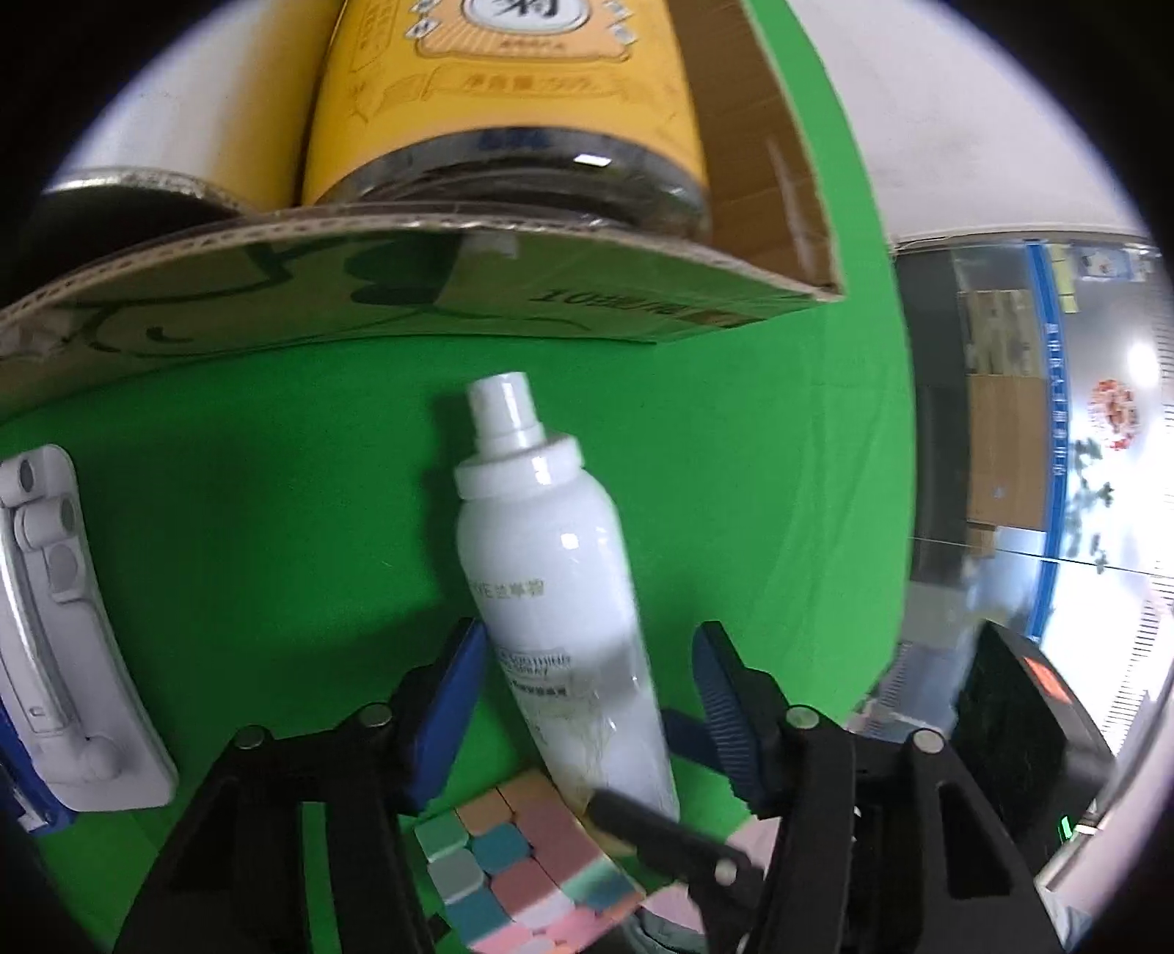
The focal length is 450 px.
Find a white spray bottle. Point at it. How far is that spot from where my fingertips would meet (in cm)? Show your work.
Where the fingertips would meet: pixel (584, 624), depth ≈ 13.1 cm
White spray bottle: pixel (565, 624), depth ≈ 10.7 cm
Forward = object depth - fingertip depth = 10.7 - 13.1 = -2.4 cm
Right of the fingertips ≈ -0.5 cm
Down from the fingertips ≈ -0.6 cm
Total distance = √(forward² + right² + down²) = √((-2.4)² + (-0.5)² + (-0.6)²) = 2.5 cm
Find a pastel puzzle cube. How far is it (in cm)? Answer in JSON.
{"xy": [529, 873], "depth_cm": 11.2}
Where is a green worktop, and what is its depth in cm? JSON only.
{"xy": [771, 478], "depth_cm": 23.3}
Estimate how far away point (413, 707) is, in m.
0.08
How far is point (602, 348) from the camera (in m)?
0.16
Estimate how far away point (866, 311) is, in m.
0.31
